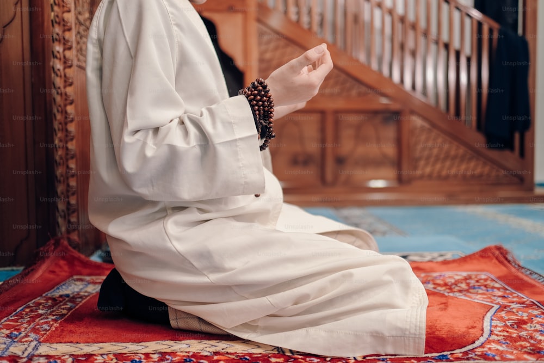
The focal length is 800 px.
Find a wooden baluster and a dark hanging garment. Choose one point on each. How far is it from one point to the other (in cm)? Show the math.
Wooden baluster: at (462, 71), depth ≈ 469.9 cm
Dark hanging garment: at (508, 91), depth ≈ 463.3 cm
Difference in the image plane ≈ 27.7 cm
Depth difference = 469.9 - 463.3 = 6.6 cm
Straight-line distance = √(difference in the image plane² + depth difference²) = √(27.7² + 6.6²) = 28.5 cm
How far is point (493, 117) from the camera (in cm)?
462.7
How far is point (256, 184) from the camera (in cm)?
204.5
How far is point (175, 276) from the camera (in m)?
2.10
